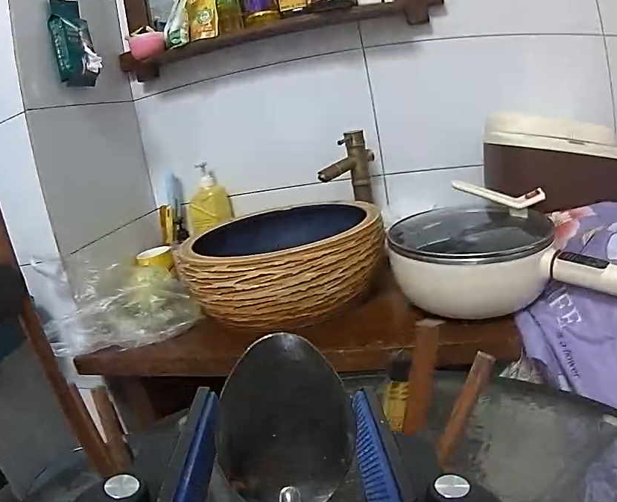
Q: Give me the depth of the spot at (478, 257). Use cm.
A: 61.5
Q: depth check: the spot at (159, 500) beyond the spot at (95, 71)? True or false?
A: false
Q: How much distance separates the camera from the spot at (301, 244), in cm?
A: 99.0
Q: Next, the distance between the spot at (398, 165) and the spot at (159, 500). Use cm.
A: 102.7
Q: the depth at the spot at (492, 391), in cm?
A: 51.2
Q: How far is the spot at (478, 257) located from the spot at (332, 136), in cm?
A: 54.2
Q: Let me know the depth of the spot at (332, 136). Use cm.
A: 104.6
